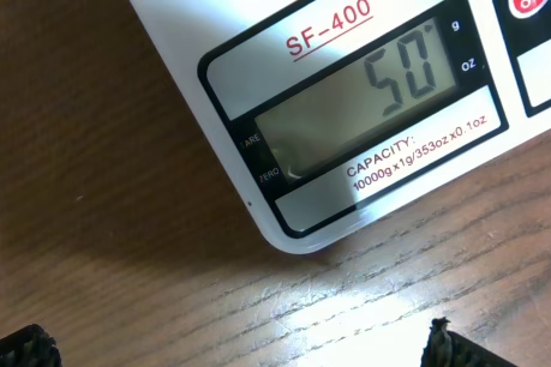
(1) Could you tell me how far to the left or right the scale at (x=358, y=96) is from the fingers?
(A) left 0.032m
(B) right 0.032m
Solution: B
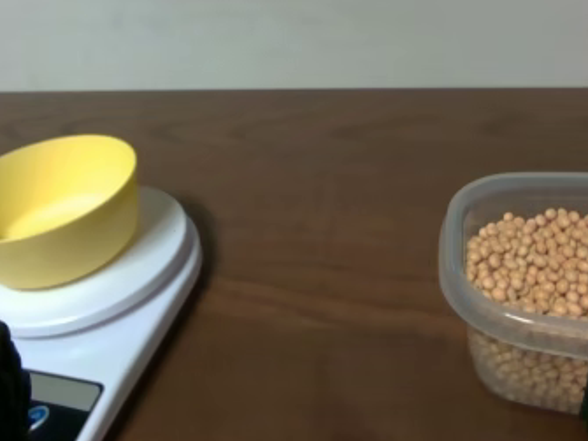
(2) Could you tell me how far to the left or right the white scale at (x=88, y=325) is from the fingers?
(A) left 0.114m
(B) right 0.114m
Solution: A
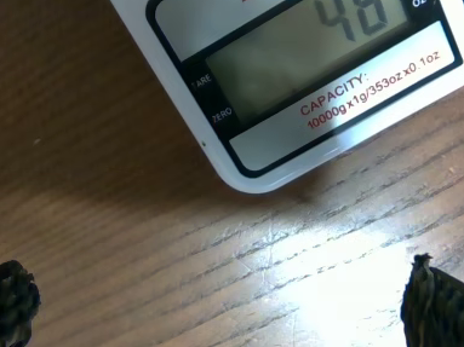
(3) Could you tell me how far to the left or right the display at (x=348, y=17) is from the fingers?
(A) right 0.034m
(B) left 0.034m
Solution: A
